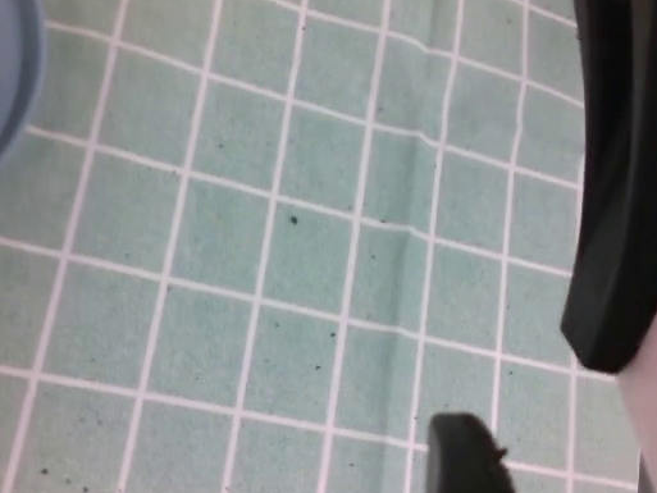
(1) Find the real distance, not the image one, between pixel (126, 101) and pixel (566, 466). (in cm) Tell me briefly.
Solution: About 25.2 cm.
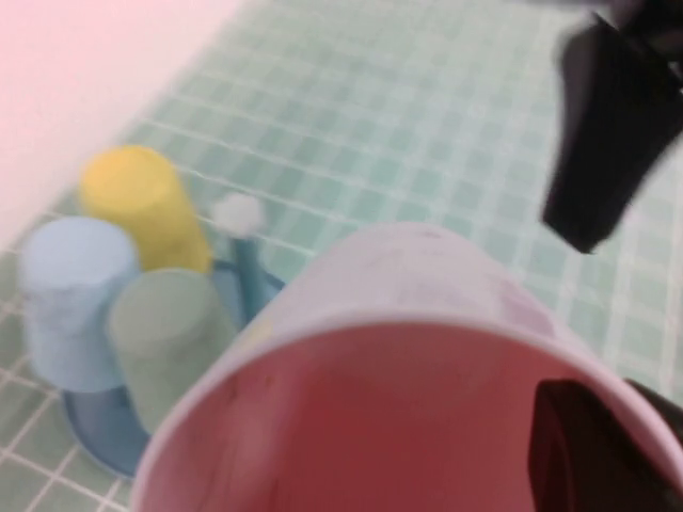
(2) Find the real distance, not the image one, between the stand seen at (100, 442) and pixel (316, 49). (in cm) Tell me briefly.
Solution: About 48.3 cm.
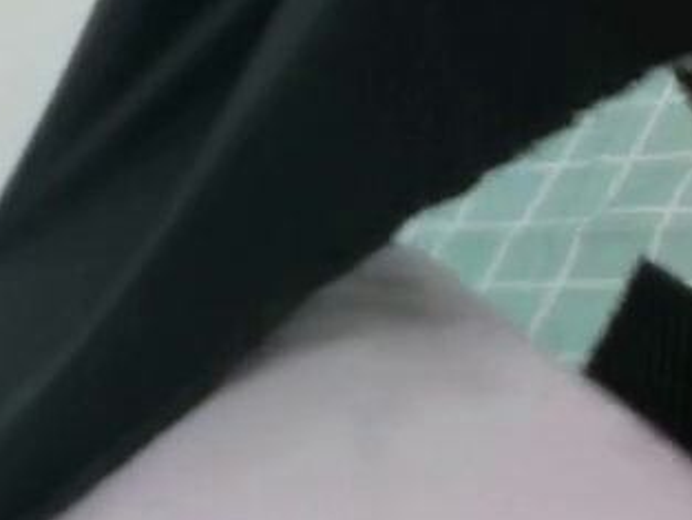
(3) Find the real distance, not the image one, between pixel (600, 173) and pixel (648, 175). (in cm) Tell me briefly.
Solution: About 2.4 cm.
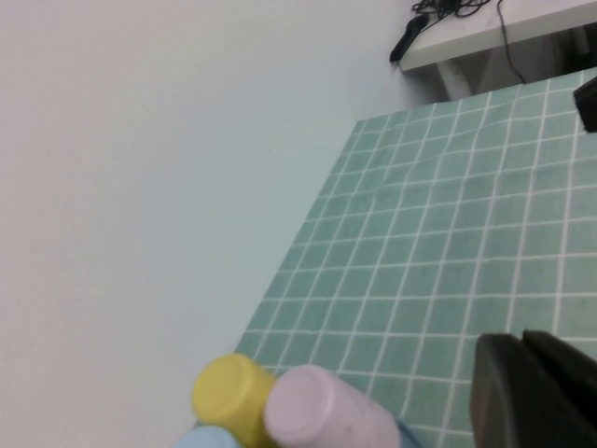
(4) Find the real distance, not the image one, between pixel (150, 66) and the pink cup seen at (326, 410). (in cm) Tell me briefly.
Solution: About 41.0 cm.
